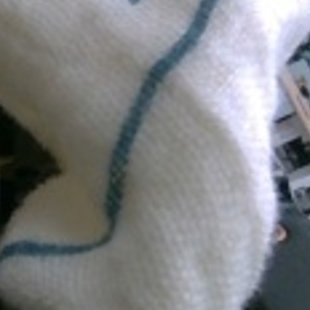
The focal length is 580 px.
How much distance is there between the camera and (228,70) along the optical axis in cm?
6.8

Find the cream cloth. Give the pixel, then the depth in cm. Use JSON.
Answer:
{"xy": [92, 57], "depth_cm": 6.7}

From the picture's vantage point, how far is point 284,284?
71 millimetres

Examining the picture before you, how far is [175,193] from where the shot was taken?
65 mm

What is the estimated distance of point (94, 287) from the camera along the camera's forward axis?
6.4 centimetres

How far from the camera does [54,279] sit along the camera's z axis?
0.065 meters

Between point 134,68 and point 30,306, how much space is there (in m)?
0.029

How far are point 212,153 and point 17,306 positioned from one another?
0.089 ft

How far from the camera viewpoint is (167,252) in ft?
0.209

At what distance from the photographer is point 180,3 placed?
69mm

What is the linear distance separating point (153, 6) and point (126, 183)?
2.1 centimetres

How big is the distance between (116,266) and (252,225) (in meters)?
0.015

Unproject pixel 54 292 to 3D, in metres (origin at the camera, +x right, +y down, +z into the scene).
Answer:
(-0.011, 0.015, 0.064)

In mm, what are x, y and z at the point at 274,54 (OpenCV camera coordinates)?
(13, -12, 73)

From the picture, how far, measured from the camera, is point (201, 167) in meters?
0.065
